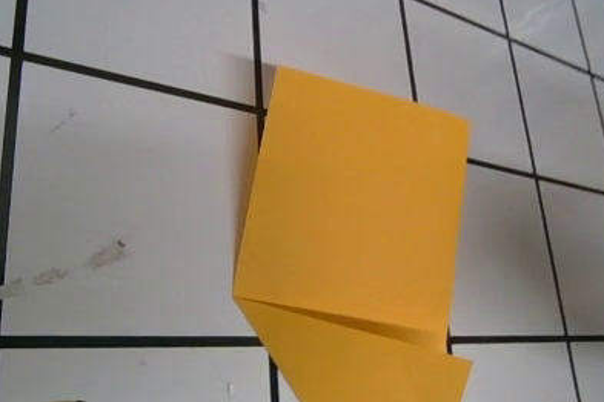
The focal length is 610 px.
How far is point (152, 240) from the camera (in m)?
0.222
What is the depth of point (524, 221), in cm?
35.9
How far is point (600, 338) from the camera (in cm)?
36.9
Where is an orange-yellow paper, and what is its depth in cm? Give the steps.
Position in the image: (343, 286)
Edges: (235, 294), (444, 337)
Apparent span = sqrt((444 - 235)**2 + (337 - 294)**2) = 213 px
Actual span ~ 9.1 cm
Depth = focal length * actual span / apparent span = 610 * 9.1 / 213 = 26.1 cm
